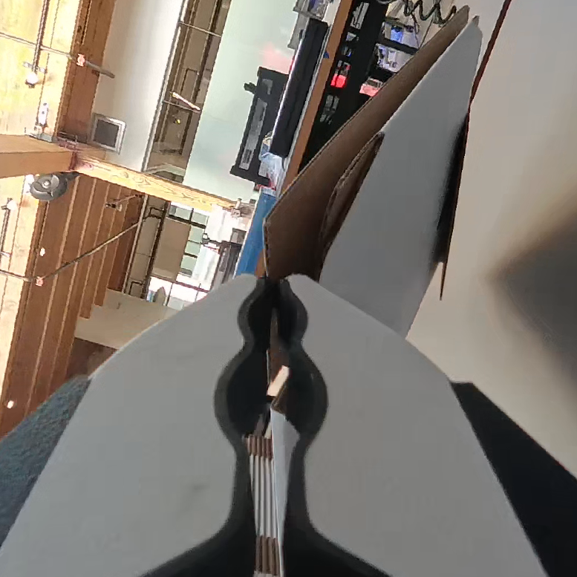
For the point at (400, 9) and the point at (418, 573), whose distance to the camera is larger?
The point at (400, 9)
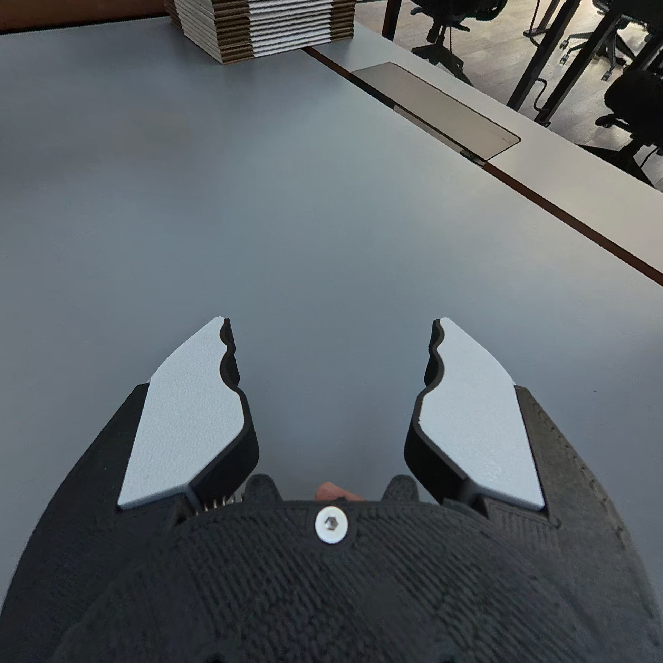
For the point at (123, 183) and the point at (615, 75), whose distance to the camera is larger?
The point at (615, 75)
